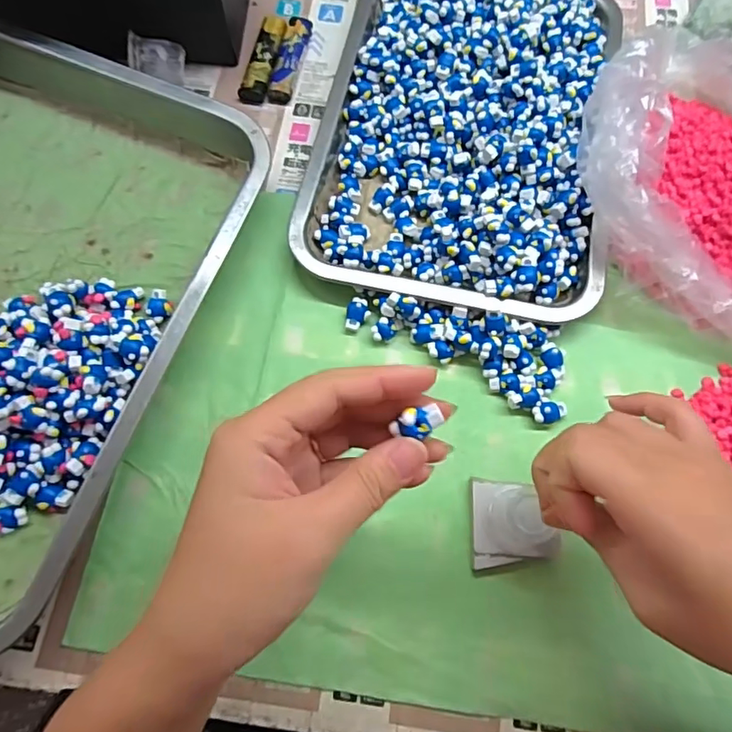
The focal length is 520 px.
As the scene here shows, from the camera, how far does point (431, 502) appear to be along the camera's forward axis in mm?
312

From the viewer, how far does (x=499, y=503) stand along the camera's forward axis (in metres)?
0.30

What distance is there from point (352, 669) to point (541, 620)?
10.7 cm

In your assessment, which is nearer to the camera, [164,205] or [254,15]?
[164,205]

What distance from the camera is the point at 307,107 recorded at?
15.95 inches

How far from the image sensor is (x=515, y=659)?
289 mm

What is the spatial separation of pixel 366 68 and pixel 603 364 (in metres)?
0.28

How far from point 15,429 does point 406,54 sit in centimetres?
36.2

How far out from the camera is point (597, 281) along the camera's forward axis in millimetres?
339

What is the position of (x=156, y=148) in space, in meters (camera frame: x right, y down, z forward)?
(-0.154, -0.161, 0.383)

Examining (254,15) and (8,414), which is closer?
(8,414)

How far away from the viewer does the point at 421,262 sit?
0.35 meters

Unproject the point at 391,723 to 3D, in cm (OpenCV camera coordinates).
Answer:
(1.4, 18.6, 28.1)

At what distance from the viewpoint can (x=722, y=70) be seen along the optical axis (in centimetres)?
37.3

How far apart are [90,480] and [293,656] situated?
144 millimetres

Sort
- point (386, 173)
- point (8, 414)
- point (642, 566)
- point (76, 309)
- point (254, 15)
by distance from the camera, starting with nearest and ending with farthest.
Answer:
point (642, 566) < point (8, 414) < point (76, 309) < point (386, 173) < point (254, 15)

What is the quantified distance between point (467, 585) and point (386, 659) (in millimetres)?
59

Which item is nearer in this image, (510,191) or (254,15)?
(510,191)

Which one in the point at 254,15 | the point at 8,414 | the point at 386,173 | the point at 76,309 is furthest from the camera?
the point at 254,15

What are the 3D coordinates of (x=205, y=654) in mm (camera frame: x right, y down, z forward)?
(-52, 95, 178)

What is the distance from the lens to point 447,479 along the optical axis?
0.32 m

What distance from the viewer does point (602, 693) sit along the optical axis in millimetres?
283

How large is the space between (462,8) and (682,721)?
19.06 inches
